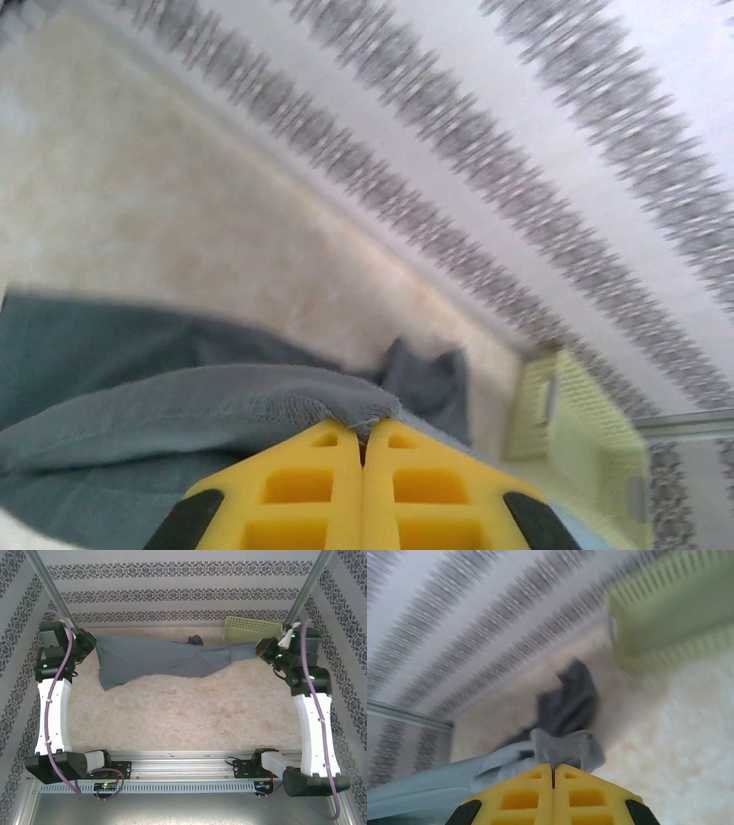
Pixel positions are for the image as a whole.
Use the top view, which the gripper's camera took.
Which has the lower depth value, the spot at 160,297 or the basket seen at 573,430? The spot at 160,297 is nearer.
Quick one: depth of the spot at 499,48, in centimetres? Close to 41.8 centimetres.
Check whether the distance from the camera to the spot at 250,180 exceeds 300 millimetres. Yes.
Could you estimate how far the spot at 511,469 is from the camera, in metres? I'd estimate 0.667 metres.
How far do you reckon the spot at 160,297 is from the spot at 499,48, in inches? roughly 15.6 inches
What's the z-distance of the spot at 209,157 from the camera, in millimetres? Approximately 521 millimetres.
